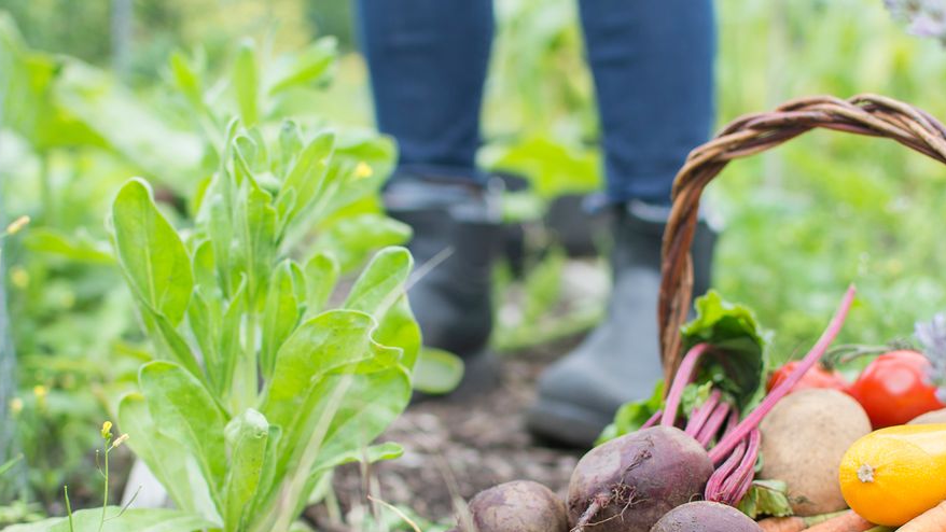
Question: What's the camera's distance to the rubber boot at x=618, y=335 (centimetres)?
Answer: 122

